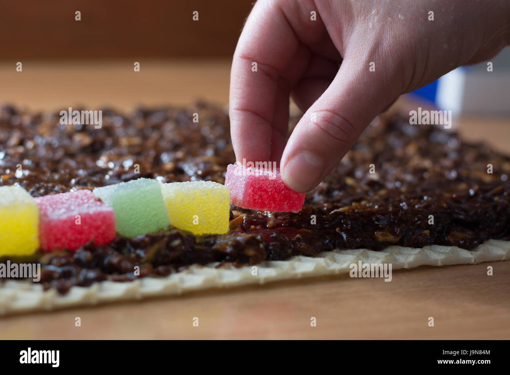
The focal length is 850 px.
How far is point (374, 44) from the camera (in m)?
0.30
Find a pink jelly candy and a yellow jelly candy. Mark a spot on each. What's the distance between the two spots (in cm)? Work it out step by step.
Pink jelly candy: pixel (74, 220), depth ≈ 29.1 cm
Yellow jelly candy: pixel (198, 206), depth ≈ 30.8 cm
Gap in the image plane ≈ 4.1 cm
Depth gap = 30.8 - 29.1 = 1.7 cm
Total distance = √(gap in the image plane² + depth gap²) = √(4.1² + 1.7²) = 4.4 cm
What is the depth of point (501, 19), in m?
0.33
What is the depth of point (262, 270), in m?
0.30
